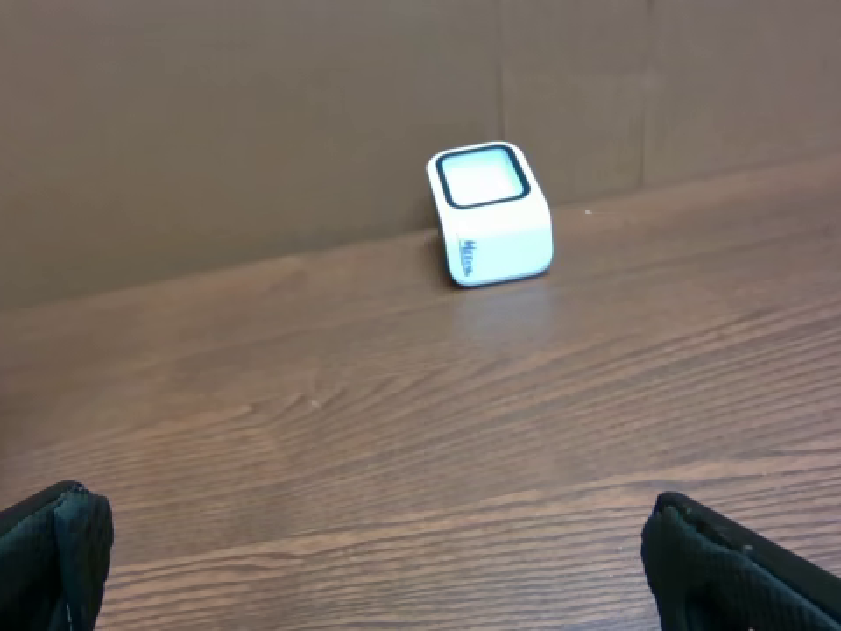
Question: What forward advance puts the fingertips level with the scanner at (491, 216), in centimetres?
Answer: 39.0 cm or so.

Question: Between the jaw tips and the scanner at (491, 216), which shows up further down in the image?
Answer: In the image, the jaw tips appear further down.

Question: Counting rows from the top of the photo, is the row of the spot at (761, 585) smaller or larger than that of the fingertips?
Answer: The row number is larger for the spot at (761, 585).

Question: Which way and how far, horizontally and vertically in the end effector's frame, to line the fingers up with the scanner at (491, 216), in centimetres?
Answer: The gripper should go 10.0 cm to the right and 6.0 cm down.

